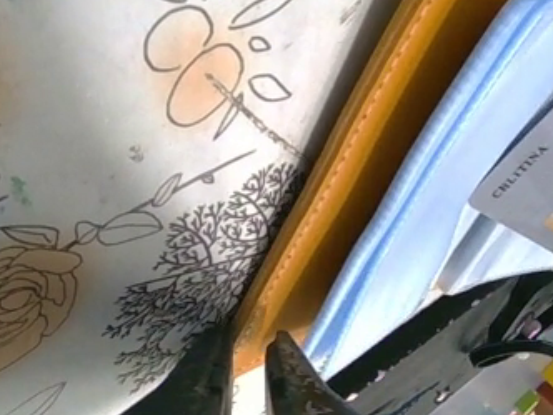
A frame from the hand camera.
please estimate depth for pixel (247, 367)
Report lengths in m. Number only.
0.16
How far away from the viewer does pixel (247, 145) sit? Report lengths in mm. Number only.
112
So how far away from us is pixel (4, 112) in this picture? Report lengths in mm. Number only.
76
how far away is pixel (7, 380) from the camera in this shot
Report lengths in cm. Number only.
11
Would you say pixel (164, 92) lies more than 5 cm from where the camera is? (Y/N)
Y
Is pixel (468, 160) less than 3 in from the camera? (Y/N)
N
